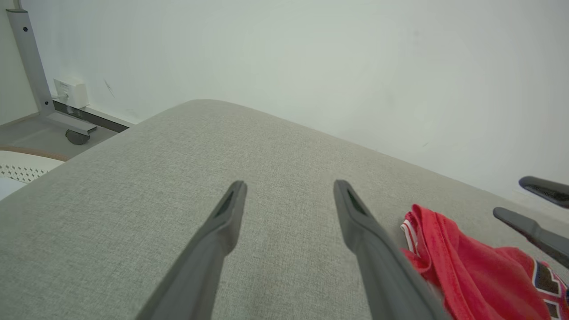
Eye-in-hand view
(1) Assess if the spot at x=155, y=184 is at a larger distance from the camera than the garment at x=466, y=271.
a) Yes
b) No
Solution: a)
(2) Where along the depth axis is the spot at x=175, y=166, counting from the camera?
a) 16.0 centimetres
b) 9.8 centimetres
c) 26.2 centimetres
Solution: c)
(3) depth from camera for the spot at x=154, y=245
a) 6.2 centimetres
b) 10.5 centimetres
c) 17.9 centimetres
d) 3.6 centimetres
Solution: c)
(4) Distance of the spot at x=209, y=160 from the lens?
a) 15.5 centimetres
b) 8.4 centimetres
c) 28.3 centimetres
d) 51.9 centimetres
Solution: c)
(5) Can you measure the garment at x=466, y=271 to the spot at x=154, y=245?
a) 25.7 centimetres
b) 45.4 centimetres
c) 14.6 centimetres
Solution: a)
(6) Range to the spot at x=494, y=189?
a) 140.5 centimetres
b) 32.6 centimetres
c) 67.7 centimetres
Solution: c)
